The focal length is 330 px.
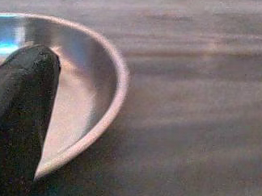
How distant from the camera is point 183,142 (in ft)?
0.592

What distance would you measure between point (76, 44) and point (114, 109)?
7.9 cm

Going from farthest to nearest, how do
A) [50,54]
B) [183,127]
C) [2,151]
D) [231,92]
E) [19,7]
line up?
1. [19,7]
2. [231,92]
3. [183,127]
4. [50,54]
5. [2,151]

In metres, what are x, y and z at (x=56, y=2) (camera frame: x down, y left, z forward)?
(-0.098, 0.076, 0.330)

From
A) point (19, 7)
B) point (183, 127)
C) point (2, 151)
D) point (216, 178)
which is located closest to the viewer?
point (2, 151)

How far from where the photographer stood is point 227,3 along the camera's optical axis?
0.363 meters

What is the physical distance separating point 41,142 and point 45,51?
0.084ft

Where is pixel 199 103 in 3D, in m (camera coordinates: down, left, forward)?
(0.003, -0.043, 0.208)

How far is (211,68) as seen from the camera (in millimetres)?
244

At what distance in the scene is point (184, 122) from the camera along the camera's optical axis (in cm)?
19.3

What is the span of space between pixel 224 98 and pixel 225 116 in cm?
1.9

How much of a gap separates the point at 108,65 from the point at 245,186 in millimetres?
95

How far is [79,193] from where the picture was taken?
0.497 ft

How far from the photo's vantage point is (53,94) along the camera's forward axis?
97 mm

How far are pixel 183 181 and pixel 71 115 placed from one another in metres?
0.068

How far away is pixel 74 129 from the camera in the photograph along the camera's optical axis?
0.173 m

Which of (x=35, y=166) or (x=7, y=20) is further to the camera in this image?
(x=7, y=20)

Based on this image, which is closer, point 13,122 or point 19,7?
point 13,122

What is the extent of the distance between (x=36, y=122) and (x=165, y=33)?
0.224 m

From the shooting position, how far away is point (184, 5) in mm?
348

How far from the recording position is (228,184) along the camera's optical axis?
6.32 inches

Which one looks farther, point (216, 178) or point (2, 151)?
point (216, 178)

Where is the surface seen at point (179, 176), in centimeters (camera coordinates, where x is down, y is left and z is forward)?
(3.7, -2.3, 16.2)
